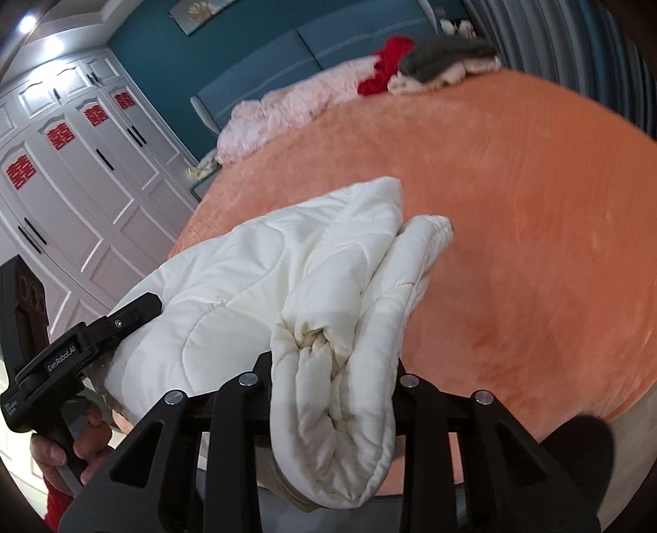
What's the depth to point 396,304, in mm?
95 mm
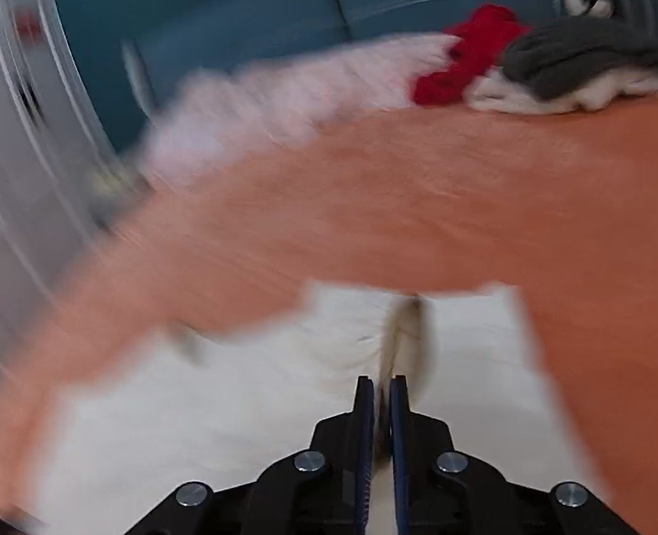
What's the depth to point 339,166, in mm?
804 mm
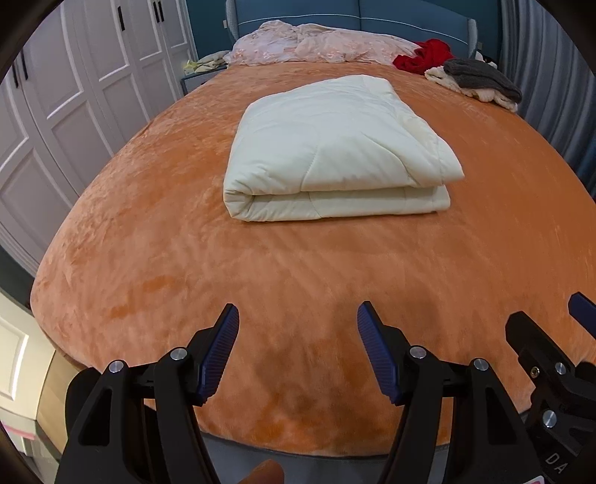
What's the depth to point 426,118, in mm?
441 mm
